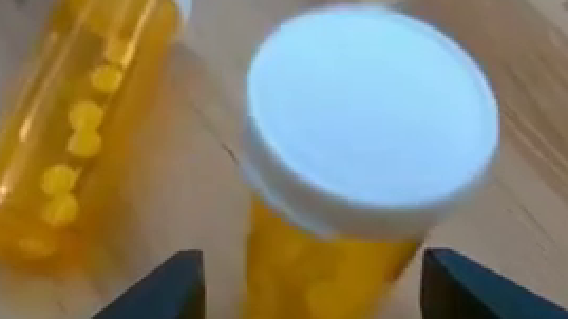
Scanning the picture right to left like Arabic text, which would you reach first, the white cap @ column 370, row 102 or the orange bottle @ column 32, row 197? Answer: The white cap.
When the white cap @ column 370, row 102 and the orange bottle @ column 32, row 197 are slid together sideways, which edge of the white cap @ column 370, row 102 makes contact, left or right? Answer: Left.
With one ping from a sonar on the camera, would it pick up the echo off the white cap @ column 370, row 102 after the one off the orange bottle @ column 32, row 197? Answer: No.
